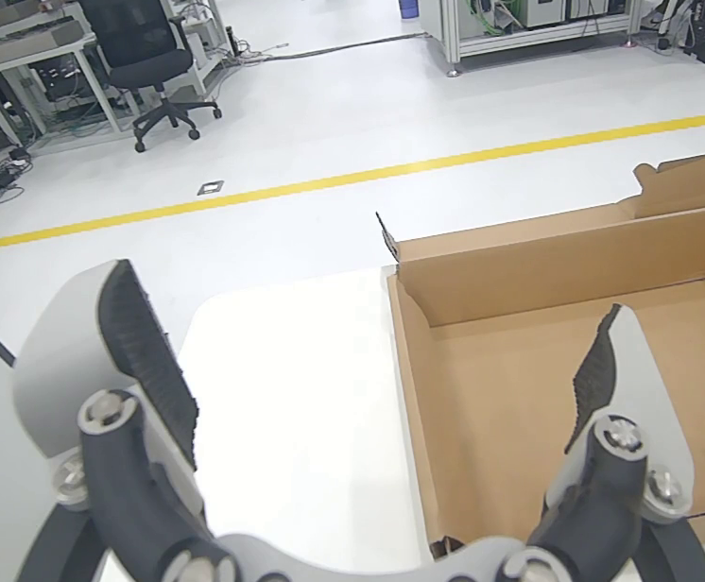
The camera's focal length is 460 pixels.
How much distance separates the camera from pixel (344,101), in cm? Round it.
284 cm.
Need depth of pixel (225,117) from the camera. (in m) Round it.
3.06 m.
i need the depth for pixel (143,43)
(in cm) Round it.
279 cm.
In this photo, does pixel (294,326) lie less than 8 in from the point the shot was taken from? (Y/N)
N.
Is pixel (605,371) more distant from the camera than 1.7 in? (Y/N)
Y.
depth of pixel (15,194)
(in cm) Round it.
278 cm.
